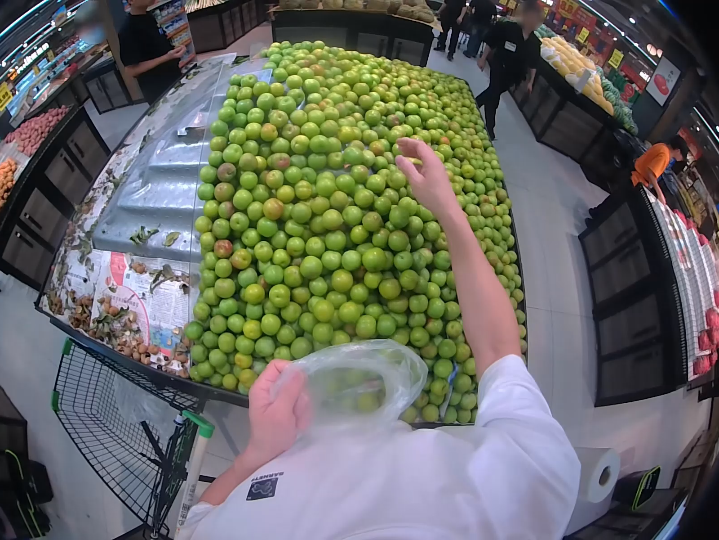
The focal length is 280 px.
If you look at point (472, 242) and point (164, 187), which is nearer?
point (472, 242)

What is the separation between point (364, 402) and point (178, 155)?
0.713 m

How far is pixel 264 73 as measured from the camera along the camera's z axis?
515 mm

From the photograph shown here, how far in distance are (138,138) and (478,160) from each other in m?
1.343

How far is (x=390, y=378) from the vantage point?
37.0 cm

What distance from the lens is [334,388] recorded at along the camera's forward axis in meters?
0.496

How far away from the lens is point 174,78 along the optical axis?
1.182 m

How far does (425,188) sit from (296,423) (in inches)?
14.45

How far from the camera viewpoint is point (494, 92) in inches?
80.50

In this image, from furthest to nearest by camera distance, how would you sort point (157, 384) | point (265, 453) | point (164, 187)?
point (157, 384) → point (164, 187) → point (265, 453)

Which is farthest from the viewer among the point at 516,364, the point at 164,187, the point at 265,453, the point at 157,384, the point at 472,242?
the point at 157,384

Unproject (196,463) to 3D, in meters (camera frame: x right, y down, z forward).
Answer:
(-0.362, 0.443, 0.430)

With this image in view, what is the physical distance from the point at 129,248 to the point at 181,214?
7.72 inches

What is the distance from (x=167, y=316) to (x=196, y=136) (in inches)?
18.03

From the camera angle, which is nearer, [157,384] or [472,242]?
[472,242]

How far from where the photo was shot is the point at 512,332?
0.351 m

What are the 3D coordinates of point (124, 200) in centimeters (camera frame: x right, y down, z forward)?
(-63.8, -19.8, 53.4)

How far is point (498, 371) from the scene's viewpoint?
0.985ft

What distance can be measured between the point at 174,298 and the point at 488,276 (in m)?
0.650

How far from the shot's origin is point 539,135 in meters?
2.805

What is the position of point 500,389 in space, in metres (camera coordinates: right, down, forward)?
(0.170, 0.138, 0.273)

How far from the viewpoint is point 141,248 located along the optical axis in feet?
1.787

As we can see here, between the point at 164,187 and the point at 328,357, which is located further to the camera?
the point at 164,187
